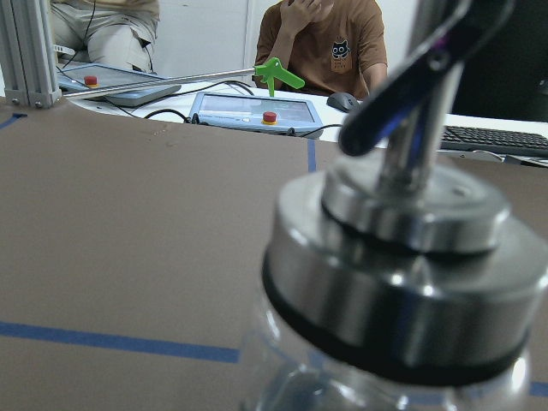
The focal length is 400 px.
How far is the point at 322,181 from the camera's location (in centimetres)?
24.4

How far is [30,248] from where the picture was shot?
1.002ft

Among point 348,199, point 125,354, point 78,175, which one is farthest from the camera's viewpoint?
point 78,175

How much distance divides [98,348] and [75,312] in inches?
1.43

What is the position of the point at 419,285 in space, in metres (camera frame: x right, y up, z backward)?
(0.068, -0.038, -0.187)

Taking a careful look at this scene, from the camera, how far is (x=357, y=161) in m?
0.235

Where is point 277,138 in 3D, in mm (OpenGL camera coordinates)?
(4, 97, -584)

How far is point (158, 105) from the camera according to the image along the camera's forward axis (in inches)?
38.09

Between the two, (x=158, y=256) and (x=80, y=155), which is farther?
(x=80, y=155)

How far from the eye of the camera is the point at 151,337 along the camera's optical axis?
247 mm

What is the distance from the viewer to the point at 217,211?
1.269 feet

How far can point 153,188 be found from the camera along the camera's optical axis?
1.342 feet

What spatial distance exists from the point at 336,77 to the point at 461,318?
142.8cm

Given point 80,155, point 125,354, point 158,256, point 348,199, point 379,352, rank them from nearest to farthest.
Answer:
point 379,352 < point 348,199 < point 125,354 < point 158,256 < point 80,155

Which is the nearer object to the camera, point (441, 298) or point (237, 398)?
point (441, 298)

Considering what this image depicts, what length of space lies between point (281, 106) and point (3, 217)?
0.733 meters

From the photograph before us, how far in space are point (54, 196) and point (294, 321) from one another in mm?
287

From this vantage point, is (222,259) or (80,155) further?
(80,155)

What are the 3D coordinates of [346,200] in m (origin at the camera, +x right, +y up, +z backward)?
(0.037, 0.002, -0.208)

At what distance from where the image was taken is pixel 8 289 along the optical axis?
26.6 cm

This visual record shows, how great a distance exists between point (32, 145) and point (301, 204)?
38.6 centimetres

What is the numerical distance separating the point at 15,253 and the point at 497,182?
55.0 centimetres

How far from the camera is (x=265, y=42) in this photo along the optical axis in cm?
152.3
